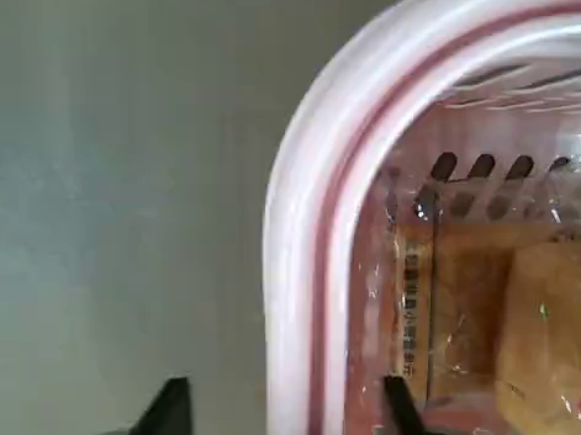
Horizontally speaking, is the basket at [513, 57] right of the tool tip? (yes/no)
Yes.
Range to the basket at [513, 57]? Reply in plain English.
7.8cm from the camera.
Homework: given the wrist camera view, must the robot's hand move up or down to point directly at the basket at [513, 57]? Reply in plain English.
It's up.
